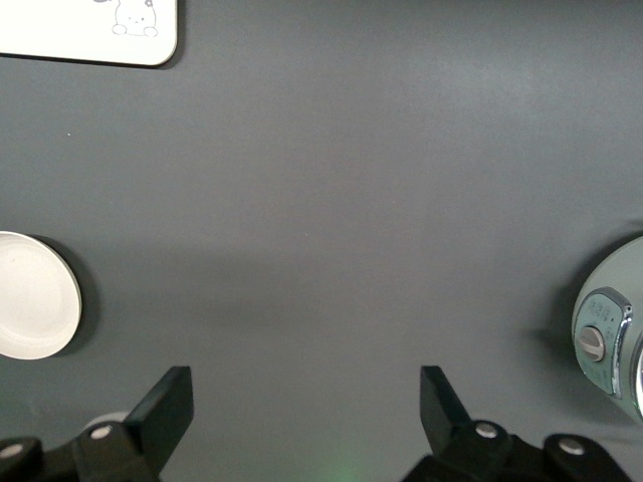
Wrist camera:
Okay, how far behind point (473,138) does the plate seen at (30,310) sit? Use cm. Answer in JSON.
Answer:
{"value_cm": 10.3}
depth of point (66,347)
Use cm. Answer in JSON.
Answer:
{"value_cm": 60.9}
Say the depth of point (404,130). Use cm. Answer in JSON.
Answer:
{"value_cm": 49.2}
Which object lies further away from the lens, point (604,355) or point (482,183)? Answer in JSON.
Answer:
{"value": "point (482,183)"}
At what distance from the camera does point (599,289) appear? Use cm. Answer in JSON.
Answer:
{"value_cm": 45.4}
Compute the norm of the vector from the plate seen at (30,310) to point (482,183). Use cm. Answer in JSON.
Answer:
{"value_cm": 68.5}
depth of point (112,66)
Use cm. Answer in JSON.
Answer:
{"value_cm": 50.6}
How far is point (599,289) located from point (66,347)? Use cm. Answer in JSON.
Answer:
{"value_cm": 75.5}
